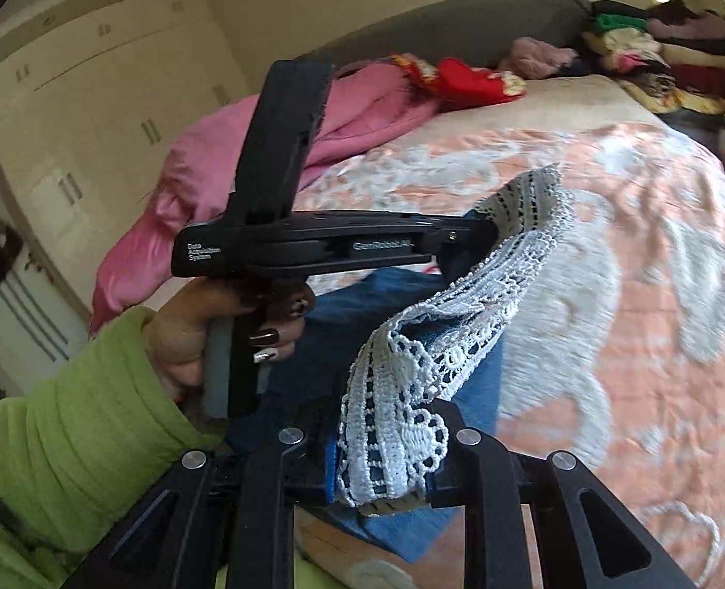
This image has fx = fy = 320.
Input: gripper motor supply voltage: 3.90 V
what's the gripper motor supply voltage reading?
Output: The gripper motor supply voltage reads 3.90 V.
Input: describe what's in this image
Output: A hand in a green sleeve holds a black gripper device over a bed, with white lace-trimmed blue fabric held up between grippers, and cabinets and piled clothes in the background.
Input: Estimate the distance between the camera and the pink blanket at x=226, y=163. Answer in mm. Use a full sentence.
Output: Seen from the camera, the pink blanket at x=226, y=163 lies at a depth of 605 mm.
Input: camera to the point at x=418, y=371 distance pls
Answer in mm. Use a full sentence.
Output: The camera is separated from the point at x=418, y=371 by 96 mm.
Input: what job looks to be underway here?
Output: Handling or folding lace-trimmed fabric
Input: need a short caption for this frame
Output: Handheld grippers holding lacy fabric over a bed
